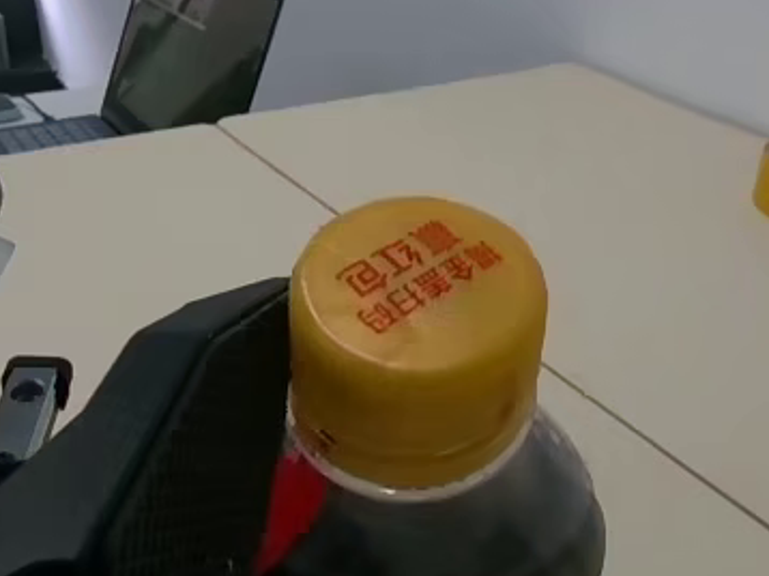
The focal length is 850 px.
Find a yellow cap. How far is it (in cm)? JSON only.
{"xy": [417, 293], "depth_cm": 8.5}
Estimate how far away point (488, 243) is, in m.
0.093
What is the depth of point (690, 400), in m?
0.378
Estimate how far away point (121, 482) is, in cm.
6.1
